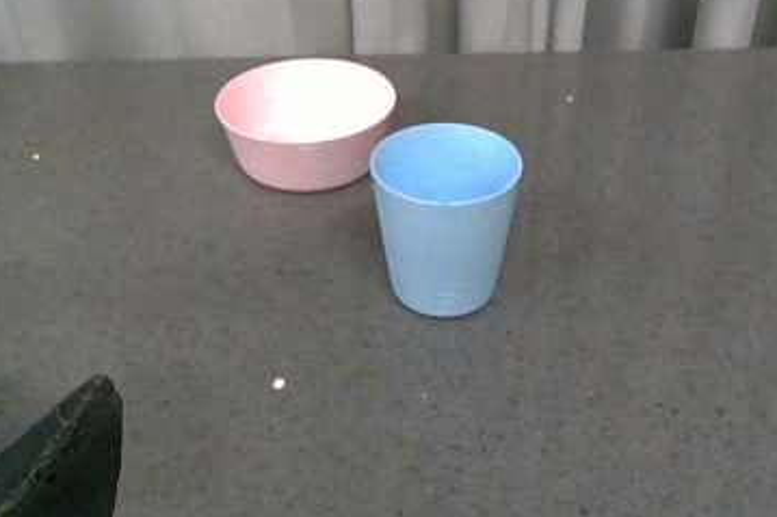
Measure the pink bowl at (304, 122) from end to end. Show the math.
True size ~ 11.2 cm
Opposite edges: (221, 125), (388, 125)
Size in pixels = 388 - 221 = 167 px
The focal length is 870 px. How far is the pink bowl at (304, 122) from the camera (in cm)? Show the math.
Distance from the camera = focal length * true size / size in pixels = 870 * 11.2 / 167 = 58.3 cm
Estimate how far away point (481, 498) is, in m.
0.36
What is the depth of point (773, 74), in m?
0.70
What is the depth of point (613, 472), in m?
0.37
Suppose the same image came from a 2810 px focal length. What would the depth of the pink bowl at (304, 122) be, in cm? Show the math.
Distance from the camera = focal length * true size / size in pixels = 2810 * 11.2 / 167 = 188.5 cm
